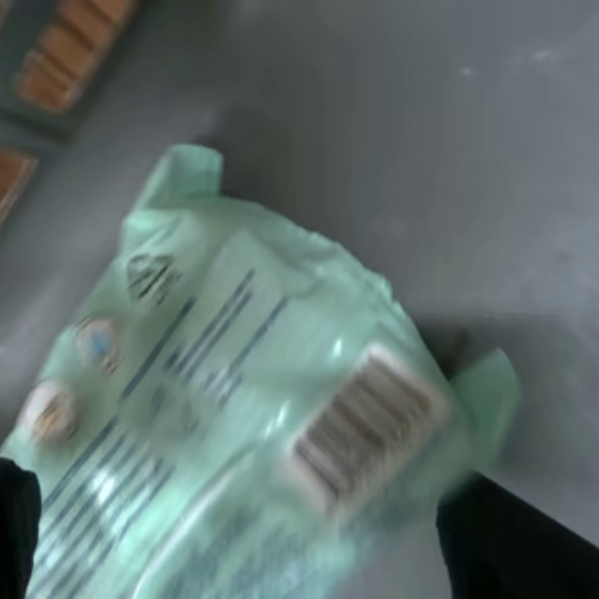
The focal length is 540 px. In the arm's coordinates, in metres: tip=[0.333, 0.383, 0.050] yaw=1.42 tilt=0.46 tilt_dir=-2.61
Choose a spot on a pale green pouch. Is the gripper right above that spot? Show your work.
Pale green pouch: pixel (247, 416)
Going straight down, the gripper lands at: (227, 490)
Gap right in the picture ≈ 0.003 m
Gap up in the picture ≈ 0.013 m
Picture right, in the arm's axes = (cos(yaw), sin(yaw)) = (cos(1.42), sin(1.42)) = (0.150, 0.989)
Picture up, in the arm's axes = (-sin(yaw), cos(yaw)) = (-0.989, 0.150)
Move = gap right · picture right + gap up · picture up = 0.003 · (0.150, 0.989) + 0.013 · (-0.989, 0.150) = (-0.012, 0.005) m
Target = tip + move = (0.333, 0.383) + (-0.012, 0.005) = (0.321, 0.388) m
Distance to move = √((-0.012)² + 0.005²) = 0.013 m
Lined up (within 0.02 m)? 0.013 < 0.02, so yes
